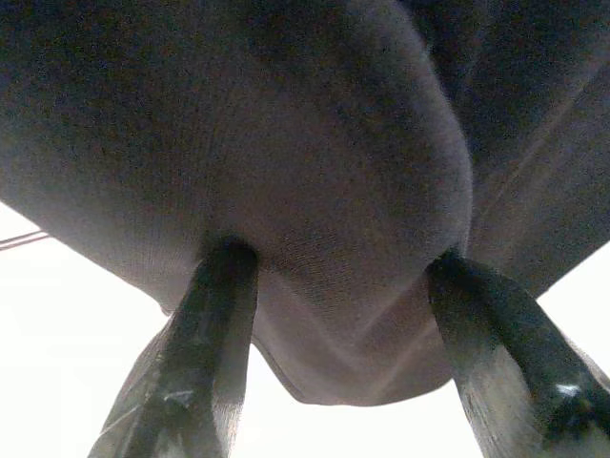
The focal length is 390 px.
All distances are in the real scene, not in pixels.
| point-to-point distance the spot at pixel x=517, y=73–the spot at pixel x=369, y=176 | 1.4 inches. |
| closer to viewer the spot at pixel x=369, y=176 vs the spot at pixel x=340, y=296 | The spot at pixel x=369, y=176. |
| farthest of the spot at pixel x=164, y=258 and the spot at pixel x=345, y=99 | The spot at pixel x=164, y=258. |
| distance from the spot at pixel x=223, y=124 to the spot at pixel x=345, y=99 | 0.8 inches. |
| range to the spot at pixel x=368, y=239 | 3.2 inches. |
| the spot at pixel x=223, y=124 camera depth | 2.6 inches. |
